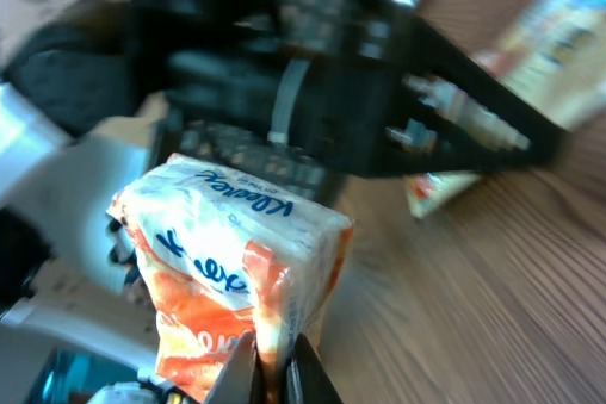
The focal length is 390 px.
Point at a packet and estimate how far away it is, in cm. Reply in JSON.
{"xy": [241, 244], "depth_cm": 9.3}
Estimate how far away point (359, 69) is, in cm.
16.2
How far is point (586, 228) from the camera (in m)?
0.212
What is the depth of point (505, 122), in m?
0.159
